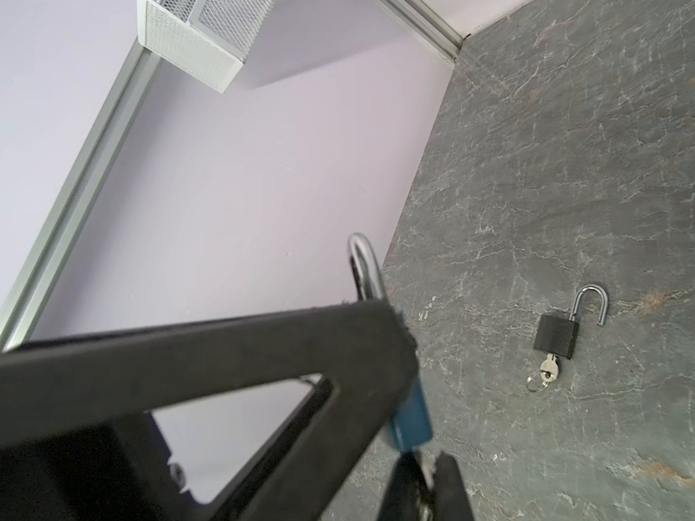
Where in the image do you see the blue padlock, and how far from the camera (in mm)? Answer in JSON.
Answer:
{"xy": [410, 424], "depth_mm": 80}

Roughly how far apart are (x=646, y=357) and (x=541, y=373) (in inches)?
3.17

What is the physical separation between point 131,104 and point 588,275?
1.793ft

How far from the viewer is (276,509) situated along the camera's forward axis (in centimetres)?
7.0

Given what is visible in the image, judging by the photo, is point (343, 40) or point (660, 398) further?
point (343, 40)

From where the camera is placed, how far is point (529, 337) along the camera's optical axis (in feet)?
1.085

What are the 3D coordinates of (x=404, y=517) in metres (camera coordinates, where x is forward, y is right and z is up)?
(0.073, 0.011, -0.044)

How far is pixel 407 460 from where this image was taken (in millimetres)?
87

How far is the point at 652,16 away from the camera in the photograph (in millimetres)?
318

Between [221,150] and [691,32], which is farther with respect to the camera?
[221,150]

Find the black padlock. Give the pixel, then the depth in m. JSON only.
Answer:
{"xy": [556, 335], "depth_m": 0.294}

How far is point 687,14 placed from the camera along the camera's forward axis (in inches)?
11.33

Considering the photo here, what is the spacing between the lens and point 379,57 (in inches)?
26.23

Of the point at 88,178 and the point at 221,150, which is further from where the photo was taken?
the point at 221,150

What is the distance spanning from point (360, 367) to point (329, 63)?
2.119 feet

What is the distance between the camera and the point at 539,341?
1.000ft

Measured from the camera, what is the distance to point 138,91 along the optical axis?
1.778 feet

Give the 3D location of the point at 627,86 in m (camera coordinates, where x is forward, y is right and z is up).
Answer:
(0.320, 0.253, 0.148)

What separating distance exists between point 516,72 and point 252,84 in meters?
0.370
